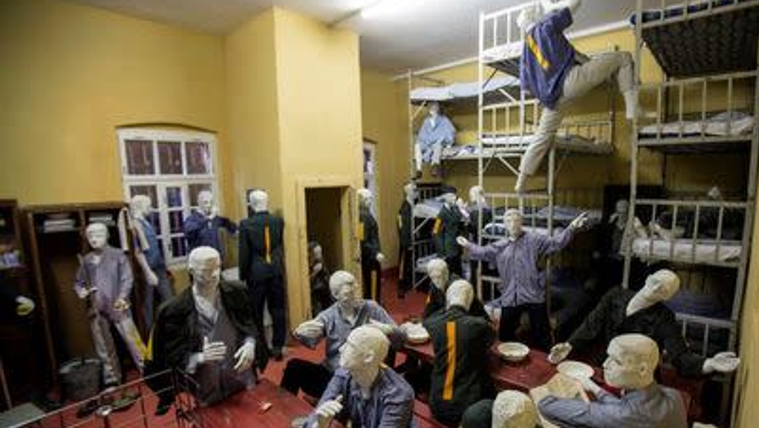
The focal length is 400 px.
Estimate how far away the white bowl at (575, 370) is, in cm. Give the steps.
Edge pixels: (556, 366), (594, 372)
Real span ≈ 26.4 cm
Apparent span = √((594 - 556)² + (372 - 366)²) = 38 px
Distance = focal length × real span / apparent span = 400 × 26.4 / 38 = 277.9 cm
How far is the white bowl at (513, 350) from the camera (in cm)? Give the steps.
Edge pixels: (495, 350), (530, 350)
Real span ≈ 26.2 cm
Apparent span = 530 - 495 = 35 px
Distance = focal length × real span / apparent span = 400 × 26.2 / 35 = 299.4 cm
